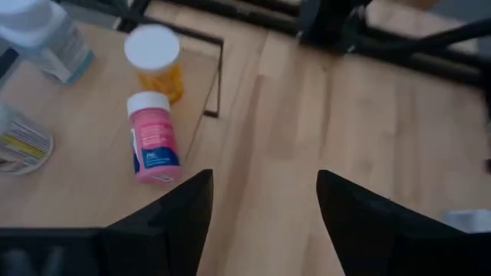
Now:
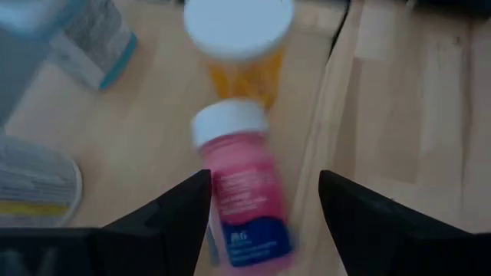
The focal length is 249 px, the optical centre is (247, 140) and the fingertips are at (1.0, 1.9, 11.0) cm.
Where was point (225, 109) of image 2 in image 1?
[145, 95]
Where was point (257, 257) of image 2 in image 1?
[159, 163]
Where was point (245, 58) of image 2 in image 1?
[155, 71]
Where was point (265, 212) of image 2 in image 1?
[165, 145]
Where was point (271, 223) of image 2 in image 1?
[167, 150]
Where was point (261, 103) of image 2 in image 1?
[168, 95]
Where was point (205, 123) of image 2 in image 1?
[135, 101]
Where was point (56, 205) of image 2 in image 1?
[39, 149]
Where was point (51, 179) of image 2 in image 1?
[39, 134]
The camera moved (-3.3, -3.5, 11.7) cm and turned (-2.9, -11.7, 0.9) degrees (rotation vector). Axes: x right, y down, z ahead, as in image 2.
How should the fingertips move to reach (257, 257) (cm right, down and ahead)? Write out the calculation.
Same point in image 1: (159, 163)
Lens distortion: small
Without the rotation = (159, 163) rotated by (2.9, 11.7, -0.9) degrees = (214, 150)
Parallax in y = 150 - 257 = -107 px
Pixels from centre = 150 - 140 = 10 px
Depth = (focal length · move down - pixels from centre · move ahead) / parallax = (249 · (-3.5) - 10 · 11.7) / (-107) = (-871.5 - 117) / (-107) = -988.5 / (-107) = 9.2 cm
Right of the camera = (x - centre x) · depth / focal length = (257 - 247) · 9.2 / 249 = 0.4 cm
Down from the camera = (y - centre y) · depth / focal length = (257 - 140) · 9.2 / 249 = 4.3 cm
From the fingertips = (right, down, depth) - fingertips = (0.4, 4.3, 9.2) - (1.0, 1.9, 11.0) = (-0.6, 2.4, -1.8) cm
Between the fingers? maybe
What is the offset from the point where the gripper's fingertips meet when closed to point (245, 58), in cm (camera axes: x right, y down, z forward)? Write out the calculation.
Same point in image 1: (155, 71)
Lens distortion: small
Without the rotation = (155, 71) rotated by (2.9, 11.7, -0.9) degrees = (207, 62)
Parallax in x = 207 - 245 = -38 px
Pixels from centre = 207 - 247 = -40 px
Depth = (focal length · move right - pixels from centre · move ahead) / parallax = (249 · (-3.3) - (-40) · 11.7) / (-38) = (-821.7 - (-468)) / (-38) = -353.7 / (-38) = 9.3 cm
Right of the camera = (x - centre x) · depth / focal length = (245 - 247) · 9.3 / 249 = -0.1 cm
Down from the camera = (y - centre y) · depth / focal length = (58 - 140) · 9.3 / 249 = -3.1 cm
From the fingertips = (right, down, depth) - fingertips = (-0.1, -3.1, 9.3) - (1.0, 1.9, 11.0) = (-1.1, -5.0, -1.7) cm
Between the fingers? no
